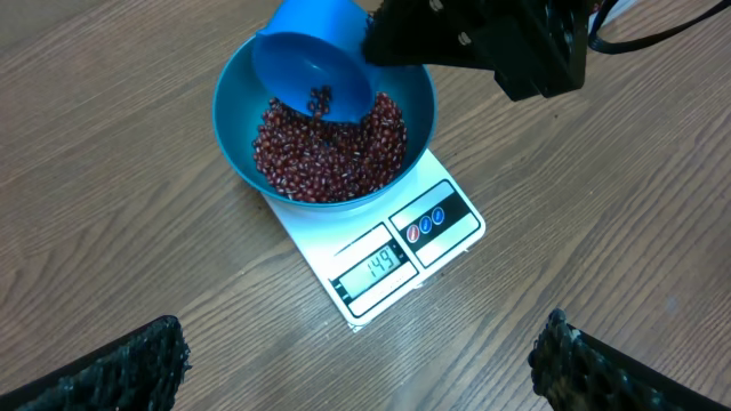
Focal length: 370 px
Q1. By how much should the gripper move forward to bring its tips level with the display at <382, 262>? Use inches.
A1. about 7.8 in

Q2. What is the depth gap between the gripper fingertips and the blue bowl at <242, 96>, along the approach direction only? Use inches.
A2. about 9.5 in

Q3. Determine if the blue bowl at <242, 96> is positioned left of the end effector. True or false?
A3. true

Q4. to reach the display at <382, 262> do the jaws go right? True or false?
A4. true

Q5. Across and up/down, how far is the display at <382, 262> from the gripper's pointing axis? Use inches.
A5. right: 0.5 in, down: 4.4 in

